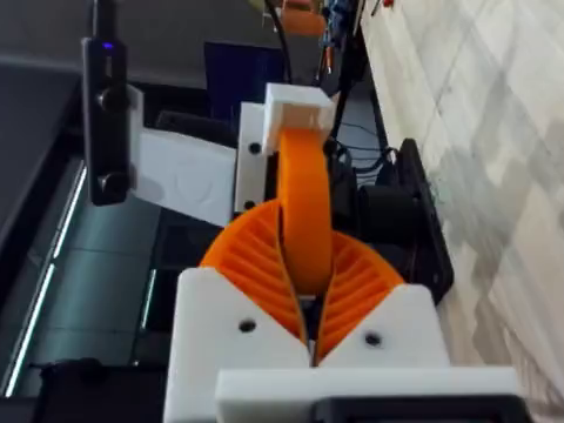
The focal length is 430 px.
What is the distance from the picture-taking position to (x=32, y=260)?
250.9cm

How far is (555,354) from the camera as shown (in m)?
0.245

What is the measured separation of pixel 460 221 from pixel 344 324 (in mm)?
267

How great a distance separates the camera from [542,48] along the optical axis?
28.0cm

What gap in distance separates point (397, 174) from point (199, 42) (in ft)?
8.379

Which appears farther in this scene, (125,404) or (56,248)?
(56,248)

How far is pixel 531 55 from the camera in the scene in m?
0.292

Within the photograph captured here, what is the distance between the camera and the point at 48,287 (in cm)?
269.0

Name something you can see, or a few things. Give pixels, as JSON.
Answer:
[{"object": "holder", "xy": [287, 112]}]

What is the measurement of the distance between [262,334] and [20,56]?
3.310m

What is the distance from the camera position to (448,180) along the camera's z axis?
405mm

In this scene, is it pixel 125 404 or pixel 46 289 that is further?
pixel 46 289

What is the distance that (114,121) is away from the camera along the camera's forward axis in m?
0.324

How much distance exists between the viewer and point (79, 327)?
265.7 centimetres

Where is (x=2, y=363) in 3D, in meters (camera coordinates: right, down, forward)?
(-1.418, 0.777, 2.316)

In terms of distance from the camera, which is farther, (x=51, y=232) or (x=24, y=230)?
(x=51, y=232)

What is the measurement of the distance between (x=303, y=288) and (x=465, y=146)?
0.904 feet

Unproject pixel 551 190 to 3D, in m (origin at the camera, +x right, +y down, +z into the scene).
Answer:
(0.170, -0.013, 0.259)
